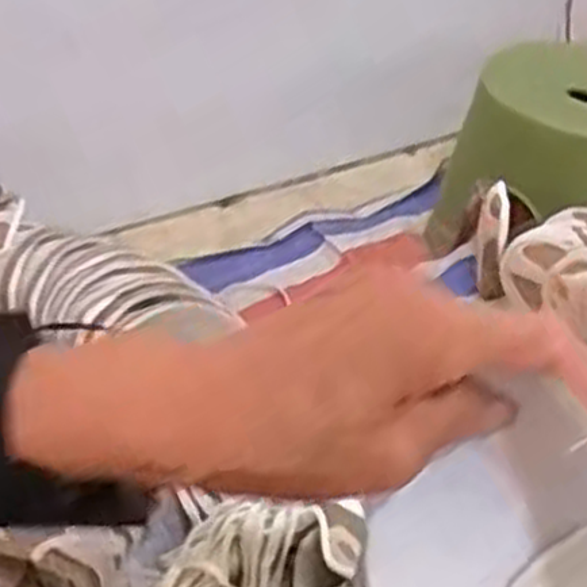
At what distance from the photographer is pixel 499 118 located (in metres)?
1.316

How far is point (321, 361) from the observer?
310 mm

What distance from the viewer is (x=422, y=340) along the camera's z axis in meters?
0.305

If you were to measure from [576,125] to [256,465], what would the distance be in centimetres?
108.0

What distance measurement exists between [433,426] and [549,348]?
47mm

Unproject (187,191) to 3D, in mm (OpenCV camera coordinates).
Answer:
(-208, -203, 2119)

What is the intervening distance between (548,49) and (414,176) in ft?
1.326

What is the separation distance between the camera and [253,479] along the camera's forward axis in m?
0.307

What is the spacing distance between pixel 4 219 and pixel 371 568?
510mm

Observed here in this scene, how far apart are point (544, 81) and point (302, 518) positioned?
2.451 ft

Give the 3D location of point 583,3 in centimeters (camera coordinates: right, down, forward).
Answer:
(48.8, -48.8, 172.0)

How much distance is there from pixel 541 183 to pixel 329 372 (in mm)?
1070

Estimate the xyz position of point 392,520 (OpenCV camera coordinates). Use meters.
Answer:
(0.034, 0.076, 0.348)

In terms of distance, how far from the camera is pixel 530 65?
1.290m

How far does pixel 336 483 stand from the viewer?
12.12 inches

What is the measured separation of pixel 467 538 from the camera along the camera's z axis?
34.8cm

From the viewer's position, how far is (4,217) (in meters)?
0.777

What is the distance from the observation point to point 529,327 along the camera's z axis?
0.303 meters
